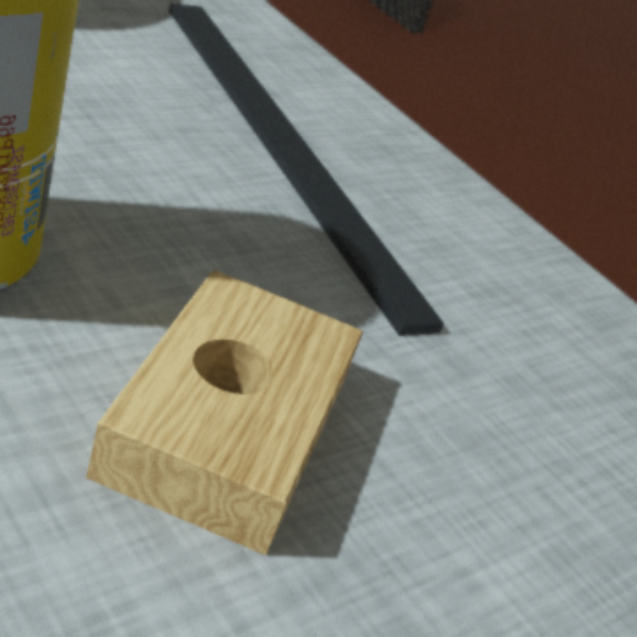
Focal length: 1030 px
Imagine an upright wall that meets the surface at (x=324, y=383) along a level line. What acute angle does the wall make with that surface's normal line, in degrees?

0

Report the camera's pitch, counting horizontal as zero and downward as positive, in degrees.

35

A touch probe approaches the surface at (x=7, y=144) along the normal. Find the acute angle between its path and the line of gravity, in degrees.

90

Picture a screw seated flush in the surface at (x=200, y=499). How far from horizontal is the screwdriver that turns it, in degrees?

0

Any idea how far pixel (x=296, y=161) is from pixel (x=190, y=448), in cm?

19.4

